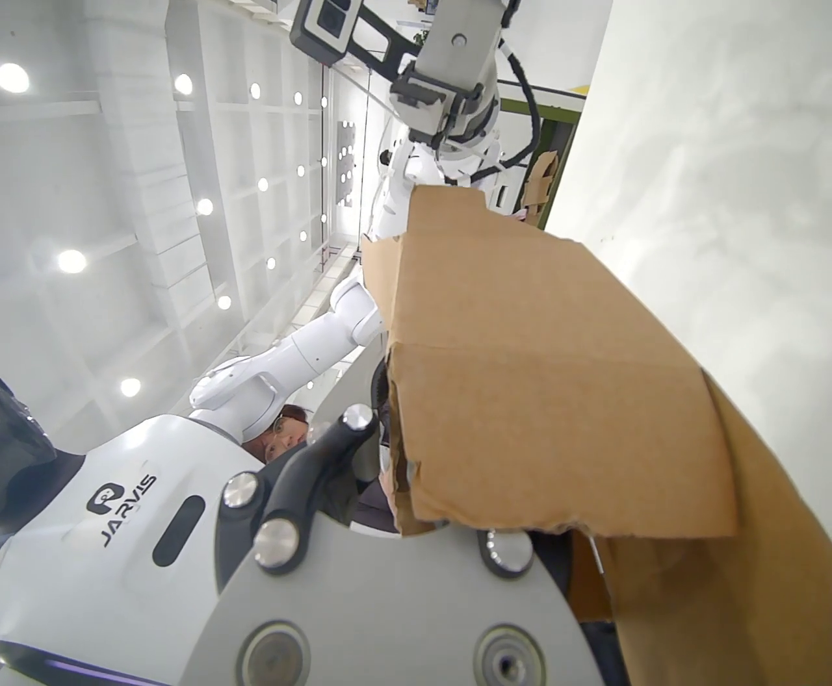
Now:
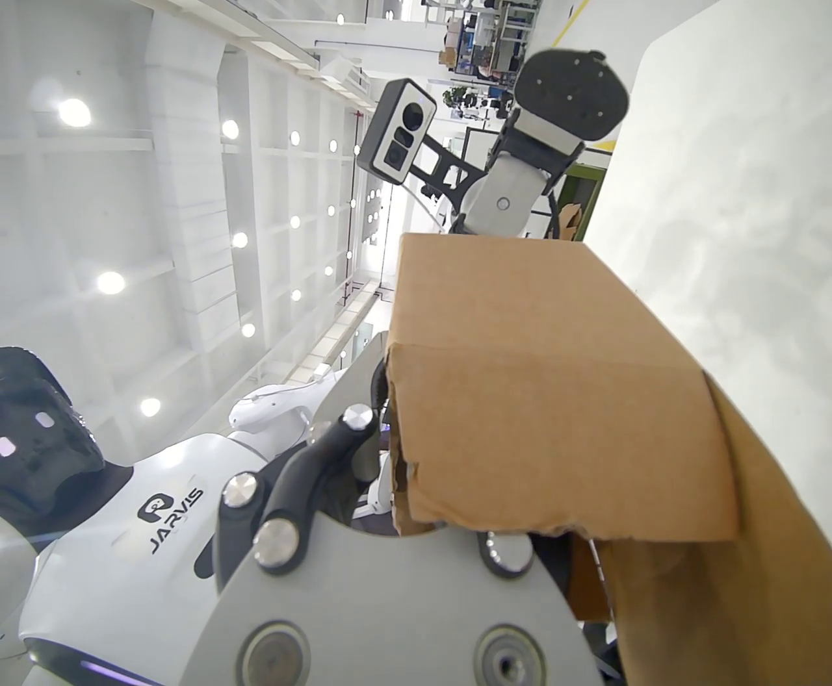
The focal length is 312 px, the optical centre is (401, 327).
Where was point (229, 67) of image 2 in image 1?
[177, 14]
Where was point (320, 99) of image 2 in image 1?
[281, 46]
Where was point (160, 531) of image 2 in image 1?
[111, 523]
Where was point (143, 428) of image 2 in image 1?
[125, 409]
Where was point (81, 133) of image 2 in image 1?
[21, 100]
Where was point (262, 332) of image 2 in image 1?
[239, 303]
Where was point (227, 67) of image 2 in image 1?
[175, 14]
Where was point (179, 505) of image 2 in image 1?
[131, 494]
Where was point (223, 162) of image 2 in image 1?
[179, 121]
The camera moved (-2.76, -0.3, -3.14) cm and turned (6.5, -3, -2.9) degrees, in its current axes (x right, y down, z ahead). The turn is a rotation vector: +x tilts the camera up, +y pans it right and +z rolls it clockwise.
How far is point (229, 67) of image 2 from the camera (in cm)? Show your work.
Match in image 1: (177, 14)
Lens distortion: too large to triangulate
Depth by eye ≈ 410.2 cm
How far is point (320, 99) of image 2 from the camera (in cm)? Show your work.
Match in image 1: (281, 46)
Lens distortion: too large to triangulate
Depth by eye ≈ 576.5 cm
